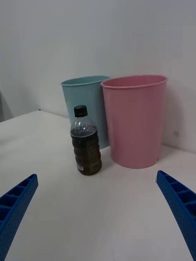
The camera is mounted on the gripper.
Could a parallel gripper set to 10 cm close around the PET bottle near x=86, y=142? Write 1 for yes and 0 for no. 1
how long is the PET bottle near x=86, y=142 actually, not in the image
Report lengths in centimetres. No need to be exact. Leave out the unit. 19
